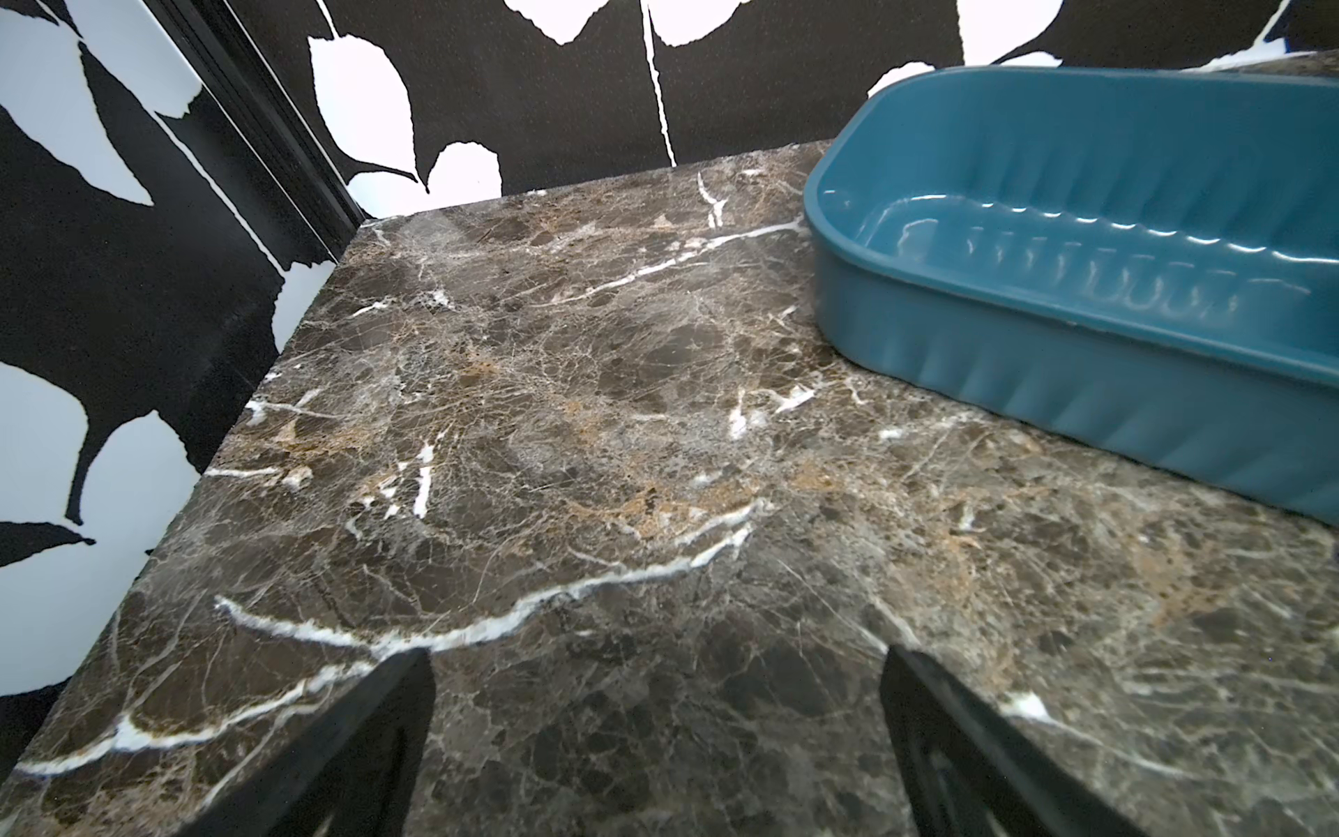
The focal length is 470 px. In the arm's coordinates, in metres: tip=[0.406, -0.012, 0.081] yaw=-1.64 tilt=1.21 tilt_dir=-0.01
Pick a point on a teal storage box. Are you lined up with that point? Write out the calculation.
Teal storage box: at (1086, 384)
Where the gripper would land if lowered vertically: (691, 734)
Error right in the image ≈ 0.140 m
Error up in the image ≈ 0.083 m
Image right, in the arm's axes = (cos(yaw), sin(yaw)) = (cos(-1.64), sin(-1.64)) = (-0.069, -0.998)
Image up, in the arm's axes = (-sin(yaw), cos(yaw)) = (0.998, -0.069)
Move = error right × image right + error up × image up = 0.140 × (-0.069, -0.998) + 0.083 × (0.998, -0.069) = (0.073, -0.145) m
Goal = tip + move = (0.406, -0.012) + (0.073, -0.145) = (0.479, -0.157) m
Distance to move = √(0.073² + (-0.145)²) = 0.162 m
Lined up (within 0.02 m)? 0.162 ≥ 0.02, so no
